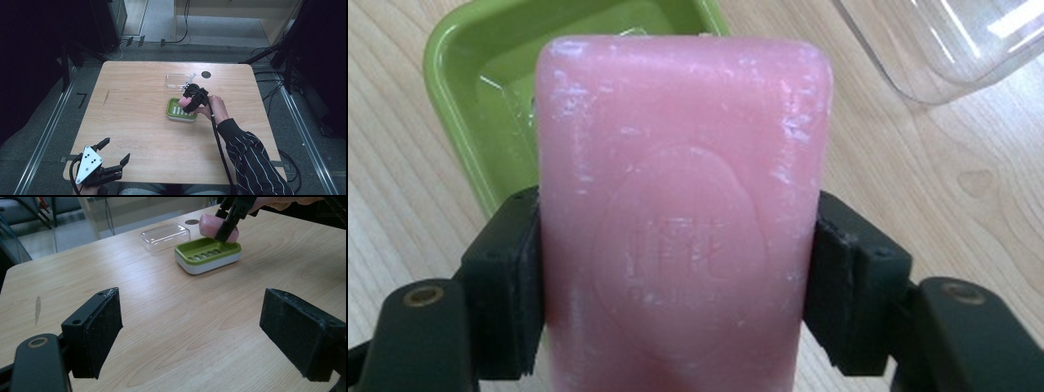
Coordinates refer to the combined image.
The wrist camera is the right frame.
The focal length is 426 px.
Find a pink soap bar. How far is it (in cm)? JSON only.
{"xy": [682, 223], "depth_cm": 7.3}
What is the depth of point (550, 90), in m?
0.070
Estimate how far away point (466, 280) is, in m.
0.068
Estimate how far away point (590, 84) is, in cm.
6.9
